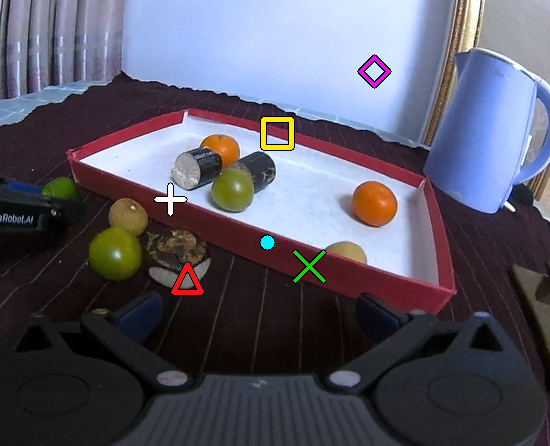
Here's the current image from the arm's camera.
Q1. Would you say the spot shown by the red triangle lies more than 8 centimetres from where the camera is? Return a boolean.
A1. True

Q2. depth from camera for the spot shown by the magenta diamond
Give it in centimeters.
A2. Roughly 74.8 centimetres

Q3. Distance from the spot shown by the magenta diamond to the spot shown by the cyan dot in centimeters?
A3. Roughly 78.9 centimetres

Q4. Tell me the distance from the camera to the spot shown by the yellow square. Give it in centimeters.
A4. Roughly 34.1 centimetres

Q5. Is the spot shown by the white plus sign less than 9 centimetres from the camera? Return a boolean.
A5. False

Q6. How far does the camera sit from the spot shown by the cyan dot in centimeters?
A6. Roughly 17.9 centimetres

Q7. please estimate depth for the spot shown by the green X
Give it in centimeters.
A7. Roughly 17.9 centimetres

